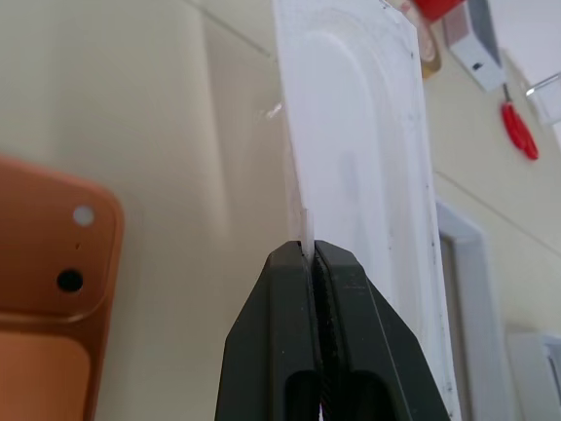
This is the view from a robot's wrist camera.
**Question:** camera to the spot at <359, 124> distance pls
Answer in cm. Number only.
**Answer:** 15.8

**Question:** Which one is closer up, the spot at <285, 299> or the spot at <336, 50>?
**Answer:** spot at <285, 299>

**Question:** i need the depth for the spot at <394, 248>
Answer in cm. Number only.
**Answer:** 15.5

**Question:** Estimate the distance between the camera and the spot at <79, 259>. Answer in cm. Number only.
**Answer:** 11.3

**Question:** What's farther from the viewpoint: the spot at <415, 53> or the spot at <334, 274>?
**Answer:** spot at <415, 53>

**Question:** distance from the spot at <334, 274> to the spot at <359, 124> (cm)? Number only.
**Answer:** 9.7

